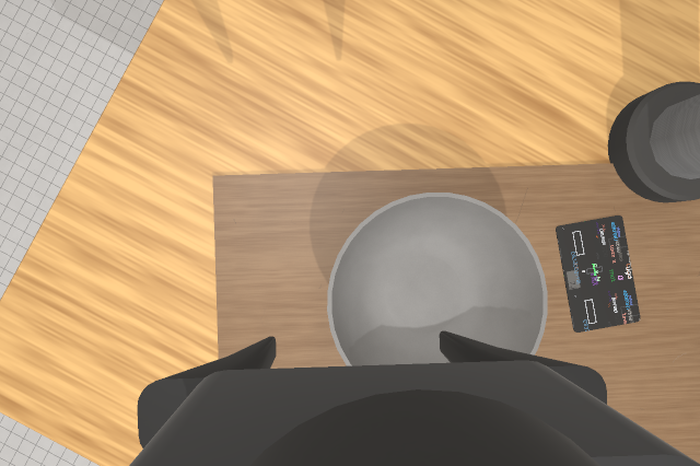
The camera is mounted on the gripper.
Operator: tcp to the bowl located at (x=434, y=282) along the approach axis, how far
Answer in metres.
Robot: That'd be 0.138 m.
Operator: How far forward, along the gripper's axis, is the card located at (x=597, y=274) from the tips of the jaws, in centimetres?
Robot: 14.1 cm forward.
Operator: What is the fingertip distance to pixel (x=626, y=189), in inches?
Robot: Around 10.9 in, I'd say.
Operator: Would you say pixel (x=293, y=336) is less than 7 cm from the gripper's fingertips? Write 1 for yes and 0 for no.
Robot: 0
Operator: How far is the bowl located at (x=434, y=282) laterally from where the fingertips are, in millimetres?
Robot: 70 mm right, approximately.
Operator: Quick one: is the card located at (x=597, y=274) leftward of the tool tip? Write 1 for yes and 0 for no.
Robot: 0
